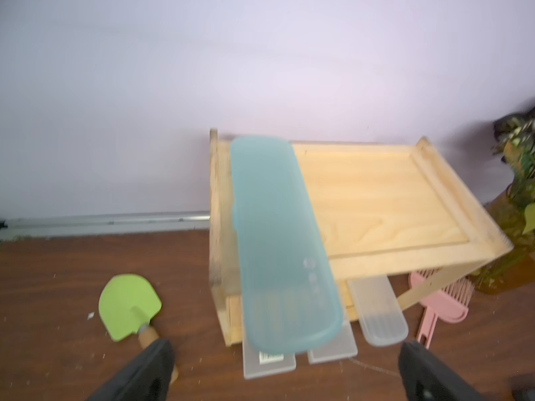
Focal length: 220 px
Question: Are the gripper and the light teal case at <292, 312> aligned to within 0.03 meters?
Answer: no

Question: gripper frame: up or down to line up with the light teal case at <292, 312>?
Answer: down

